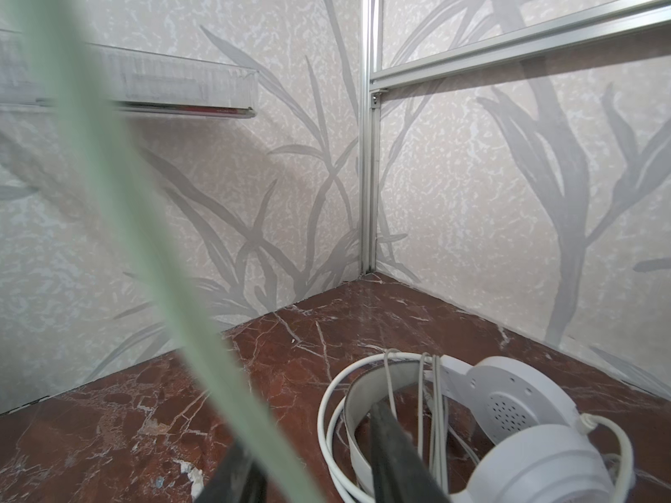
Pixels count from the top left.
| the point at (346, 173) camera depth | 0.663m |
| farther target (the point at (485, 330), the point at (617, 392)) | the point at (485, 330) |
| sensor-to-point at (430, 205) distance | 0.591m |
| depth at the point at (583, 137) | 0.396m |
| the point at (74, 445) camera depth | 0.289m |
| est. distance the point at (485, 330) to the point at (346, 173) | 0.407m |
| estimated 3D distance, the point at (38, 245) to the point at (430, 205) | 0.649m |
